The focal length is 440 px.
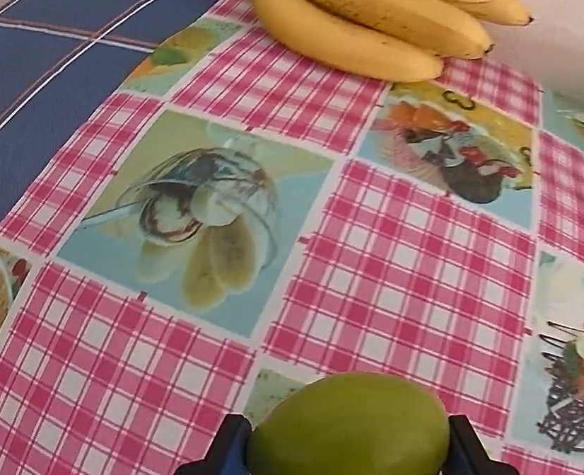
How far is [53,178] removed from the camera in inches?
9.26

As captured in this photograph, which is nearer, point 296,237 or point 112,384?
point 112,384

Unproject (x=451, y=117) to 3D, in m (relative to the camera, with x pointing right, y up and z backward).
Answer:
(0.111, 0.090, -0.291)

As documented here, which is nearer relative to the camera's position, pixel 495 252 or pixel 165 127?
pixel 495 252

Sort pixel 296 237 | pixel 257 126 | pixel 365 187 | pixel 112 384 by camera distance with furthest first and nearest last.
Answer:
pixel 257 126
pixel 365 187
pixel 296 237
pixel 112 384

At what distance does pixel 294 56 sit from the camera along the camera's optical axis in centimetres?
31.4

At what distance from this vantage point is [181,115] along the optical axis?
26.4 centimetres

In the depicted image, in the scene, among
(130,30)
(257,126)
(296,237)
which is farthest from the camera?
(130,30)

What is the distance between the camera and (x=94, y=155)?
0.24 m

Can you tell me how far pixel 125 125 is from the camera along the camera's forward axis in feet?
0.85

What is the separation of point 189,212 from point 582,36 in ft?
1.18

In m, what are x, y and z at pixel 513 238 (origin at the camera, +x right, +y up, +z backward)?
(0.130, 0.003, -0.233)

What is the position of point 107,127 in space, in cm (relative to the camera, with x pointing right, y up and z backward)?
(-11.9, 7.4, -25.7)

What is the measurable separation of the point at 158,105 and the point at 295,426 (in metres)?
0.23

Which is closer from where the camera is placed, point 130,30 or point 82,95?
point 82,95

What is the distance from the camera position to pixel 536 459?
0.17m

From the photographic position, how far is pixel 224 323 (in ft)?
0.64

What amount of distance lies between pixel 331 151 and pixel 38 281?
0.583 feet

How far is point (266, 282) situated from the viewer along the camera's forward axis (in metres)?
0.21

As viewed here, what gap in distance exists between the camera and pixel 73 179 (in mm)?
235

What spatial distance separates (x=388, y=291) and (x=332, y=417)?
0.404 feet

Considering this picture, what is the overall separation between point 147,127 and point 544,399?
276mm

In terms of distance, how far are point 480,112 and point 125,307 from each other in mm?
276
